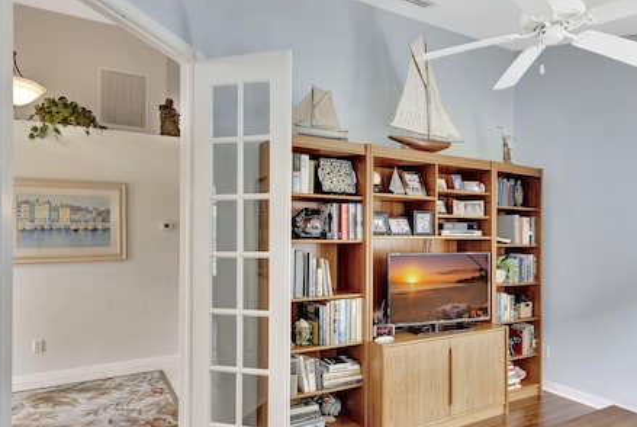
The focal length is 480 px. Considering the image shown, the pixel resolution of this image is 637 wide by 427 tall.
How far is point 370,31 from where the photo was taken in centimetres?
352

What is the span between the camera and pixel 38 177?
421cm

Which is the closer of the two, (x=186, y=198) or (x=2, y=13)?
(x=2, y=13)

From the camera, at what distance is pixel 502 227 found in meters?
3.91

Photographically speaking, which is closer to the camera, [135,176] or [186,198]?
[186,198]

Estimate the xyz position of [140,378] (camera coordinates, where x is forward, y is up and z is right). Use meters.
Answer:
(4.31, -1.45, -1.56)

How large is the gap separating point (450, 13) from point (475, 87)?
78cm

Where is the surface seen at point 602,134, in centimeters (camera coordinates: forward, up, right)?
(359, 62, 222)

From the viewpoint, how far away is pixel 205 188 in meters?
2.77

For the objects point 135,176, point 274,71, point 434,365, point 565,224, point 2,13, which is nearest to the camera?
point 2,13

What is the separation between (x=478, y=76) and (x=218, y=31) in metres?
2.29

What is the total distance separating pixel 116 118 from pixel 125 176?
64cm

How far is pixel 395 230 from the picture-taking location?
3298 mm

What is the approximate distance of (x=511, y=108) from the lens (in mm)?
4272

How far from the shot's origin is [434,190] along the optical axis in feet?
11.0

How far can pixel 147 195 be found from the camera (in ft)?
15.3

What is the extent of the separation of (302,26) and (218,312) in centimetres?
195

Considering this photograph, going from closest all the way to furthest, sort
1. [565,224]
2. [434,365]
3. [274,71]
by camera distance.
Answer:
[274,71] → [434,365] → [565,224]

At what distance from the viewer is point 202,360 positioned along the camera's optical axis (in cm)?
276

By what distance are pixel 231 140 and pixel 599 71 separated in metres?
2.91

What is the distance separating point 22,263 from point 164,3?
9.03ft

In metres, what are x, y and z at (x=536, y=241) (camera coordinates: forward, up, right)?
(3.95, -0.24, 1.86)

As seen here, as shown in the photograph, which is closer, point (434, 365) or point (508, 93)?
point (434, 365)
